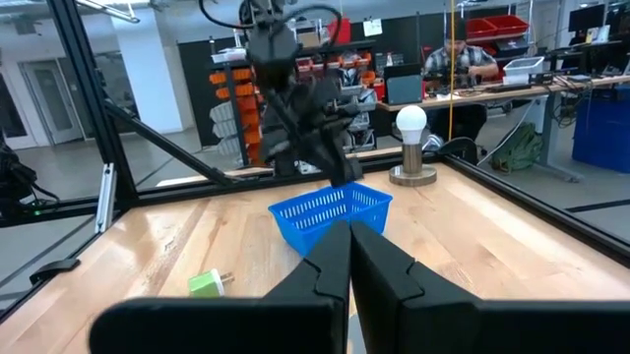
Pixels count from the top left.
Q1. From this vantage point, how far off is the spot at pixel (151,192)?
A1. 0.75m

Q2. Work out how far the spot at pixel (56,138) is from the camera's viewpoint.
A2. 4.31m

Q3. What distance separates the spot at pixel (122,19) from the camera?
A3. 4.07m

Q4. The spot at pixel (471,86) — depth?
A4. 2.47m

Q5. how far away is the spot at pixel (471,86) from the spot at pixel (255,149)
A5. 1.78m

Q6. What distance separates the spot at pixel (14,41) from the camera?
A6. 3.93m

